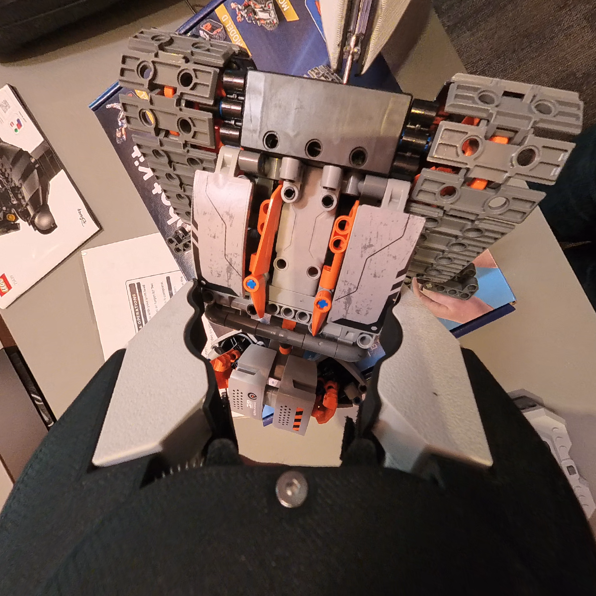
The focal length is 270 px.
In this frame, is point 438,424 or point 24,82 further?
point 24,82

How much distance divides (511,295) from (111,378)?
0.799ft

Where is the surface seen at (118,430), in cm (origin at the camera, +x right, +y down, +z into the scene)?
(-4.2, 3.1, 6.1)

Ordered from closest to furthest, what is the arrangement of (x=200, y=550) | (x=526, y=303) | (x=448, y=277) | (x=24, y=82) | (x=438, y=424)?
1. (x=200, y=550)
2. (x=438, y=424)
3. (x=448, y=277)
4. (x=526, y=303)
5. (x=24, y=82)

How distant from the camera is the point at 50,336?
0.325m

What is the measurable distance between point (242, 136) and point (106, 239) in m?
0.288

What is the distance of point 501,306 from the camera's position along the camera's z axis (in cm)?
19.8

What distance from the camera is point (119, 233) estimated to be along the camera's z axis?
0.302 metres

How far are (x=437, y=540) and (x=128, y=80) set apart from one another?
15.6 centimetres

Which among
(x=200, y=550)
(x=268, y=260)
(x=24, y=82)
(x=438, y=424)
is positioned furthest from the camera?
(x=24, y=82)

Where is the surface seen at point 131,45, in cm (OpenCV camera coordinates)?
(-6.0, -9.1, 9.8)

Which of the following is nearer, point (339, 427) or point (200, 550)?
point (200, 550)

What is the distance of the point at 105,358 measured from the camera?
0.316 metres

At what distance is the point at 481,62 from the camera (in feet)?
3.551

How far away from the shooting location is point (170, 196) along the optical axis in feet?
0.458

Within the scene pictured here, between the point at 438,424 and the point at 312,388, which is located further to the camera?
the point at 312,388

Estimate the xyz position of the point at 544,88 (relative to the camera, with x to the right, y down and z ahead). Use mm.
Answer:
(75, -64, 84)

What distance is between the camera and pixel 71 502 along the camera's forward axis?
49mm

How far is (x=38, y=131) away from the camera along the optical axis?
30.5 cm

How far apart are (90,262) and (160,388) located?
0.322m

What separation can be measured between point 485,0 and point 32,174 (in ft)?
5.350

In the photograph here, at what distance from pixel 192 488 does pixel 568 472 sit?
1.029ft

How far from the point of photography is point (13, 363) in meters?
0.337
